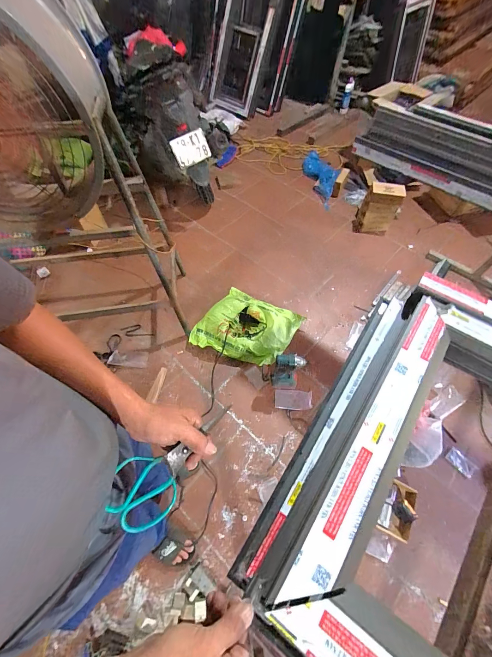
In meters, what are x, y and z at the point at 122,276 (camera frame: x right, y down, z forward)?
(-0.754, -0.319, 1.753)

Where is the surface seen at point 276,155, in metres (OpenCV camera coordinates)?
(0.245, -1.382, 2.305)

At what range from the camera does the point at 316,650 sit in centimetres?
29.6

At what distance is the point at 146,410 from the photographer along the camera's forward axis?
410 millimetres

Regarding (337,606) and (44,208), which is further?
(44,208)

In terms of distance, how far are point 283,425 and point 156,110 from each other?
1676 mm

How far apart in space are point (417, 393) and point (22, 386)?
502 mm

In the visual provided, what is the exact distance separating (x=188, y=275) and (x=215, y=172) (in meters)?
0.950

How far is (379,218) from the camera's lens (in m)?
1.977

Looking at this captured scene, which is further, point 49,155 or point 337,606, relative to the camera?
point 49,155

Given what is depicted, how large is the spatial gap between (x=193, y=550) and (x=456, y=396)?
4.428 feet

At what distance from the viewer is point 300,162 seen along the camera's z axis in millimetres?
2332

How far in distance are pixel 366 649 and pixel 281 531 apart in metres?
0.131

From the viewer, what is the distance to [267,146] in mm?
2478

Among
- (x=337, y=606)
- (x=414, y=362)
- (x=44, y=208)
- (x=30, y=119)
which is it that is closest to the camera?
(x=337, y=606)

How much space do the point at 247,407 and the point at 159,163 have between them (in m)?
1.537

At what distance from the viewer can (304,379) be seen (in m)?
1.428

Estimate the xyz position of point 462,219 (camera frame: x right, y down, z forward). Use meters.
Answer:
(1.567, -0.791, 2.089)

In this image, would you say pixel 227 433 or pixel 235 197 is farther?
pixel 235 197

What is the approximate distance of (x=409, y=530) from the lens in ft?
3.532

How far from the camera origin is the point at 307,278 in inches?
71.01

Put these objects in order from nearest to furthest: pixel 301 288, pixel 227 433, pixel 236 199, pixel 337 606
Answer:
pixel 337 606 → pixel 227 433 → pixel 301 288 → pixel 236 199

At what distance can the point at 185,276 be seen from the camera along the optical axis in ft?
5.545
